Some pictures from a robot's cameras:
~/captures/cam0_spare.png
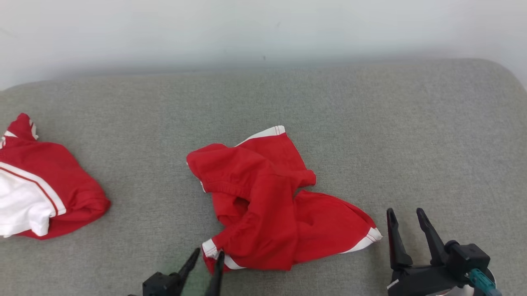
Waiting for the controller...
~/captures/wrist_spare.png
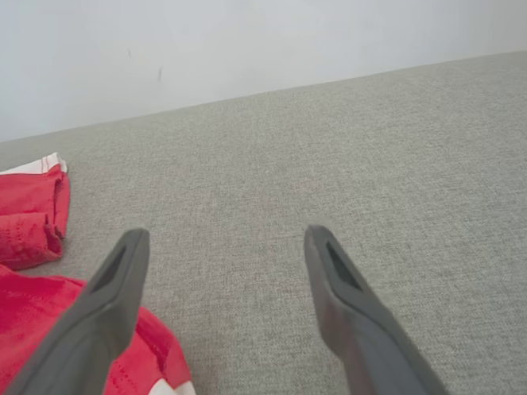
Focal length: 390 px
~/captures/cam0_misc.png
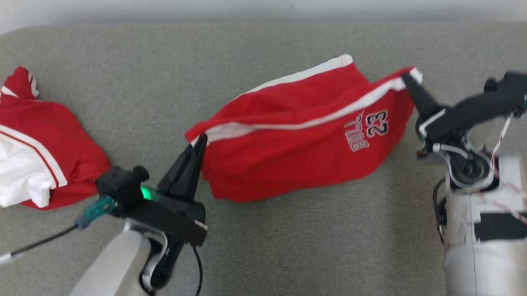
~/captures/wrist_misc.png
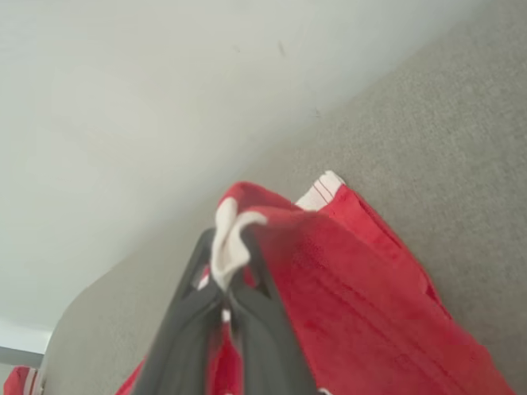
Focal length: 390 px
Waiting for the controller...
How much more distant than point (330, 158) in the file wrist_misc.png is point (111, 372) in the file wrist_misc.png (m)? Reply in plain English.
I'd say 0.077 m.
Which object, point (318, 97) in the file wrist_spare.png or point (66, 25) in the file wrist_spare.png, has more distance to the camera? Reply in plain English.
That would be point (66, 25) in the file wrist_spare.png.
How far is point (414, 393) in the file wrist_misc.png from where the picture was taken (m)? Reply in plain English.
0.119 m from the camera.
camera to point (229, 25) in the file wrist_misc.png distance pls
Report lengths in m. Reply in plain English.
That's 0.417 m.
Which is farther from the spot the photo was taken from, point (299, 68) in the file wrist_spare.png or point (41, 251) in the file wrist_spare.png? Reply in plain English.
Point (299, 68) in the file wrist_spare.png is deeper.
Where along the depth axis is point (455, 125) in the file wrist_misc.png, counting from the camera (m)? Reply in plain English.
Approximately 0.220 m.
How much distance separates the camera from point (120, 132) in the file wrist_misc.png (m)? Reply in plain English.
It's 0.519 m away.
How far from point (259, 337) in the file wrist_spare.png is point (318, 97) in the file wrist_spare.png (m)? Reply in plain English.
They're about 0.273 m apart.
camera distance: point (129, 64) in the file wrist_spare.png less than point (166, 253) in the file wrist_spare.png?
No
